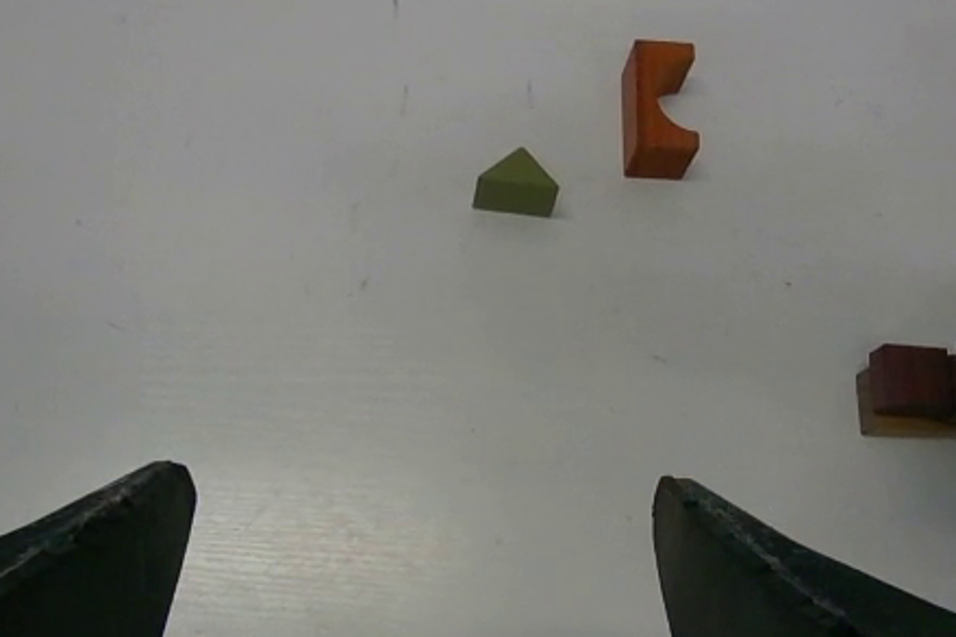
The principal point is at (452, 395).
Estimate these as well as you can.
What would the camera-frame (x right, y down, z forward) coordinates of the olive-green triangle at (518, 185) be, in centimetres, if you shifted the origin to the gripper's fingertips?
(3.7, -11.3, 24.5)
